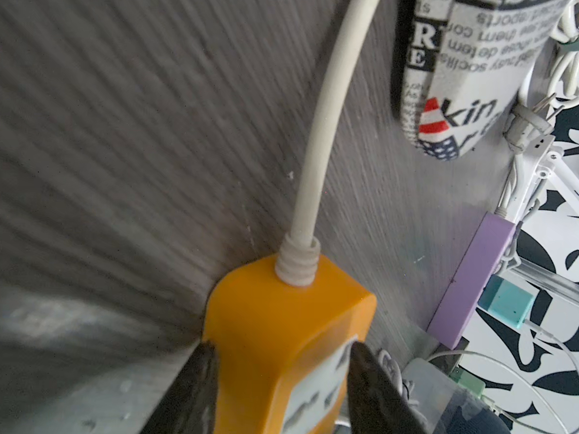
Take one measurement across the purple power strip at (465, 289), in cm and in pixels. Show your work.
Physical span ≈ 15.1 cm
Edge pixels: (439, 341), (502, 217)
Apparent span = √((502 - 439)² + (341 - 217)²) = 139 px
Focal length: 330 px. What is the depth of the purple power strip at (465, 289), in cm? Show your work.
Depth = focal length · physical span / apparent span = 330 · 15.1 / 139 = 35.8 cm
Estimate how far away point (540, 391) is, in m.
0.726
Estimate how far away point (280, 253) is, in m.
0.090
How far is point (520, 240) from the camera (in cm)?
80.1
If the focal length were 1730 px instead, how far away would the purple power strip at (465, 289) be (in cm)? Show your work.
Depth = focal length · physical span / apparent span = 1730 · 15.1 / 139 = 187.9 cm
